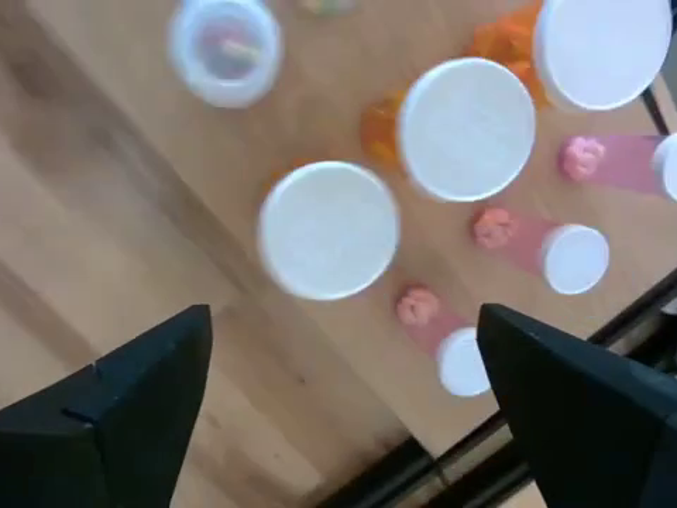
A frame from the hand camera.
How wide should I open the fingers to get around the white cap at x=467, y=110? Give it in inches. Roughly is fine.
Roughly 2 inches.
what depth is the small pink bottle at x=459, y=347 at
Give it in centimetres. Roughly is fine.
I'd estimate 18 centimetres.
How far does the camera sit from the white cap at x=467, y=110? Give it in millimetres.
Roughly 143 millimetres.
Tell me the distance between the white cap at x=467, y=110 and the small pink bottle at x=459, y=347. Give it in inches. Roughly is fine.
Straight line: 4 inches.
